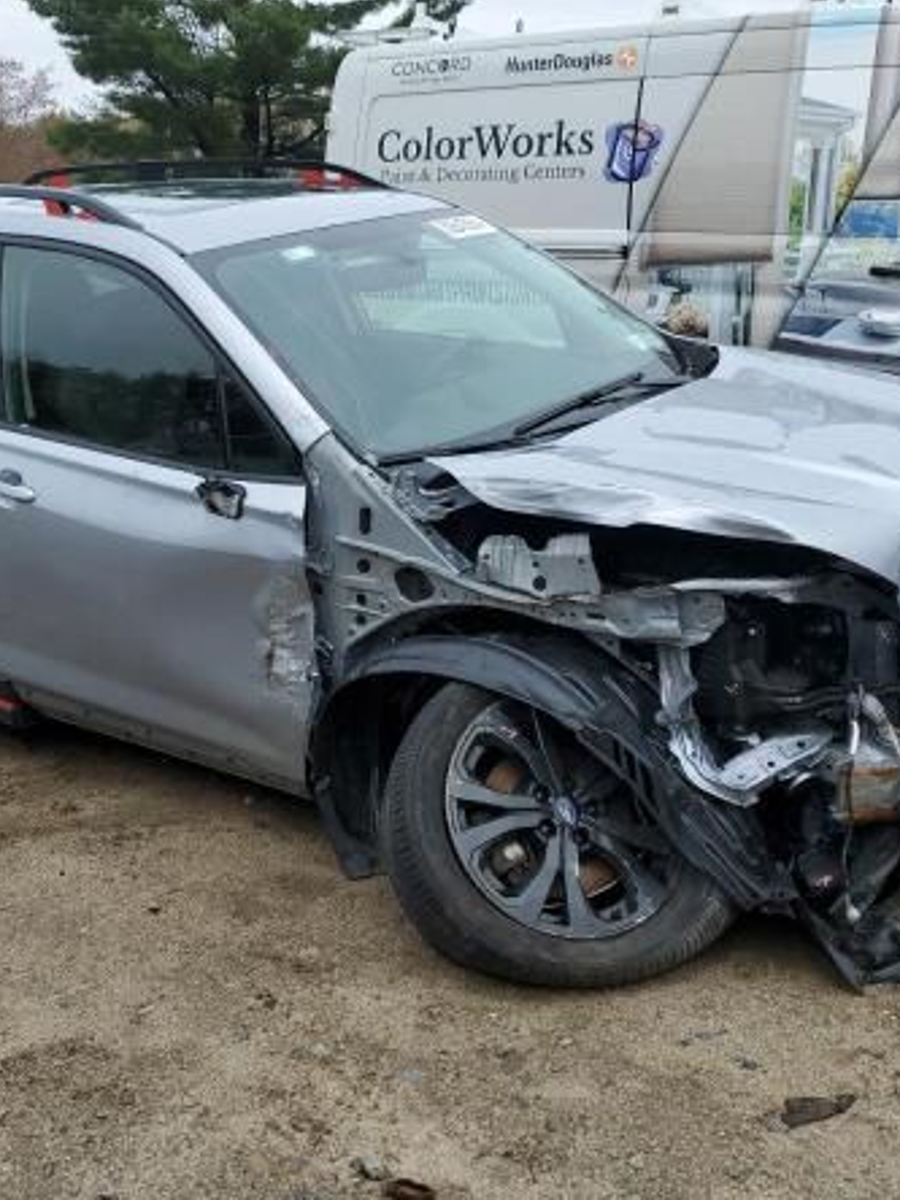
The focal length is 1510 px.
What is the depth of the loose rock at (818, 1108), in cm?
279.7
